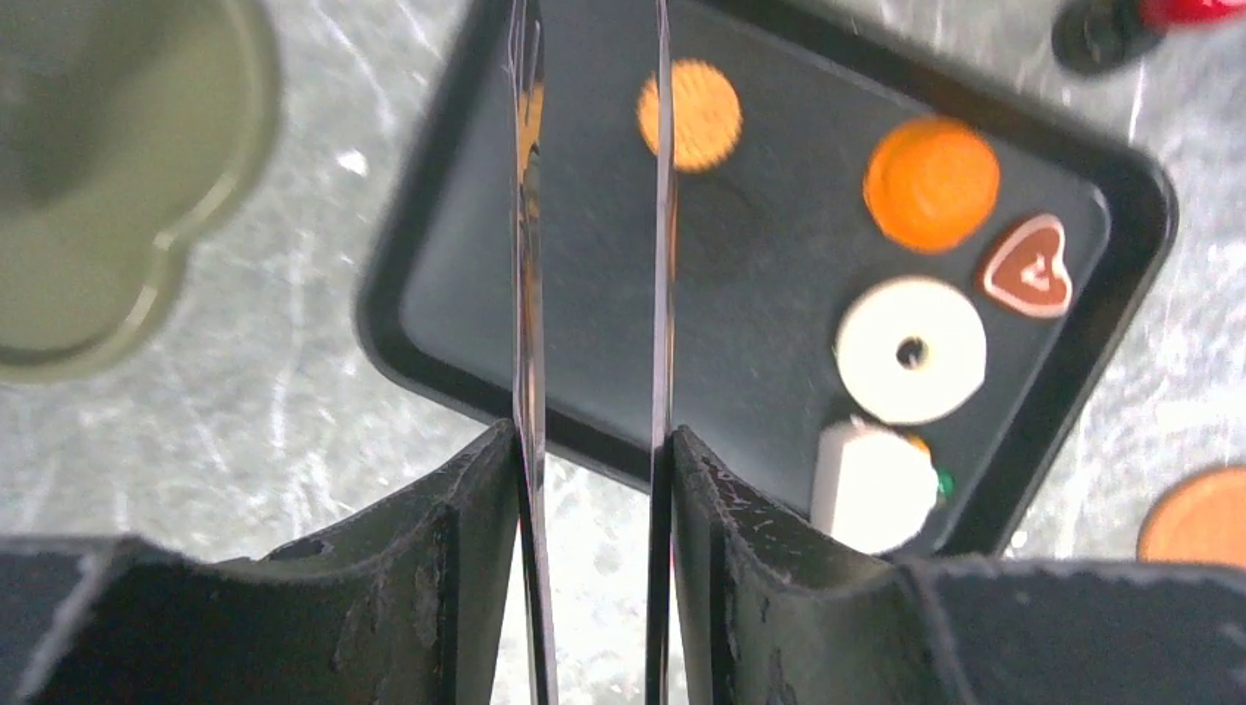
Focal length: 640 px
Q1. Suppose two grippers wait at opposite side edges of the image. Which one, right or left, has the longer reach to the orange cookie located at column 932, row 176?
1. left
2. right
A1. 1

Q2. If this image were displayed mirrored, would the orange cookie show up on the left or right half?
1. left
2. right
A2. 1

